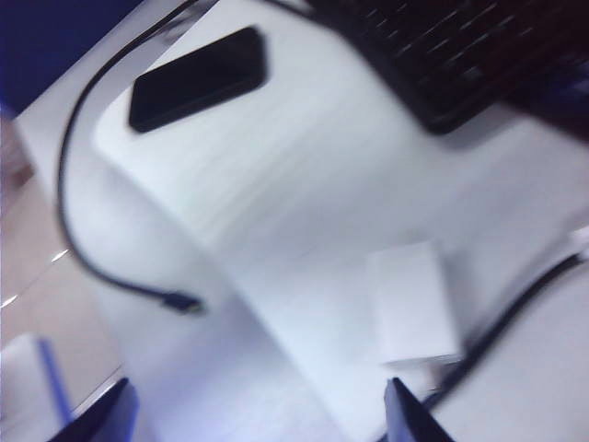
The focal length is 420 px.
Let me know the depth of the surface at (26, 87). Report lengths in mm. A rough figure will do. Spell it out.

Seven hundred six millimetres

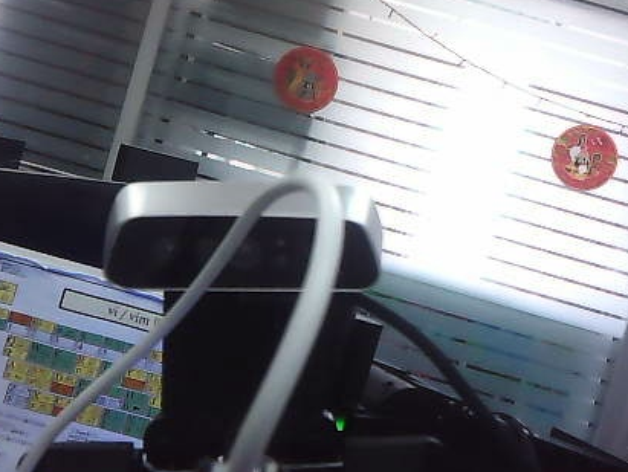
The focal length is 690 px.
Let me know the depth of the surface at (29, 12). Report lengths in mm. A rough figure will do. Spell it out.

One thousand eight hundred ninety-eight millimetres

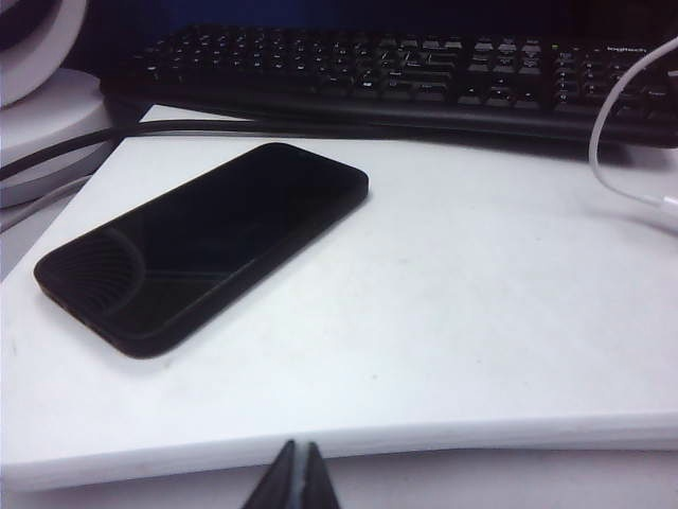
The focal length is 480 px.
Let me know the depth of the surface at (379, 136). Report lengths in mm. A rough figure will do. Spell it out.

Three hundred fifty-three millimetres

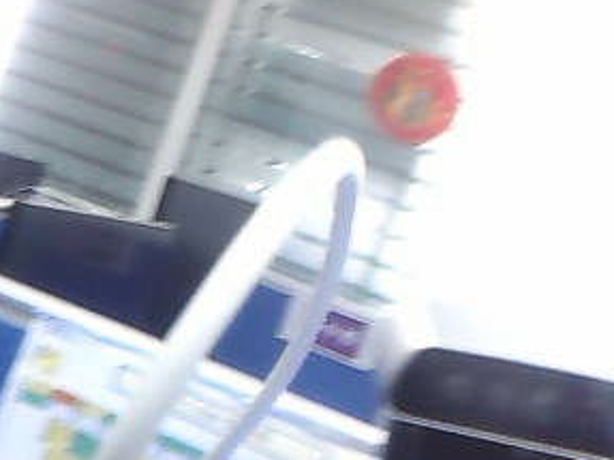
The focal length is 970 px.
Let me know the depth of the surface at (608, 123). Report lengths in mm. A rough figure will do. Spell it out.

One thousand nine hundred seven millimetres

